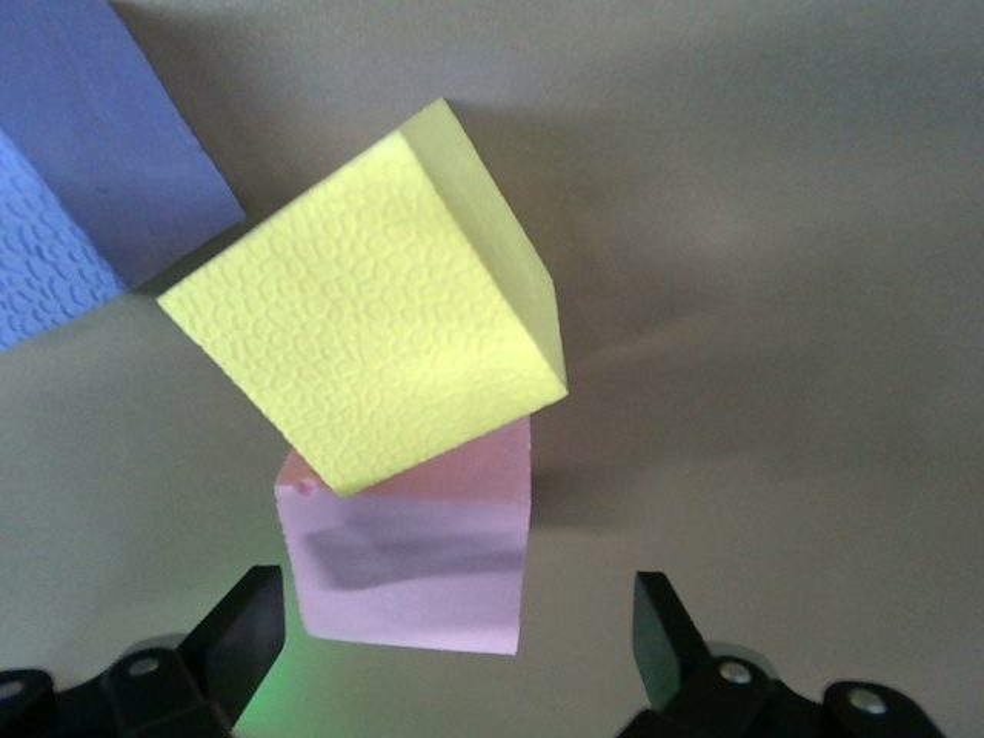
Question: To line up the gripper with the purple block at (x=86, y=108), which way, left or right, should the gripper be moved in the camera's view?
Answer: Left.

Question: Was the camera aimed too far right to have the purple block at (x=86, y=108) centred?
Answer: Yes.

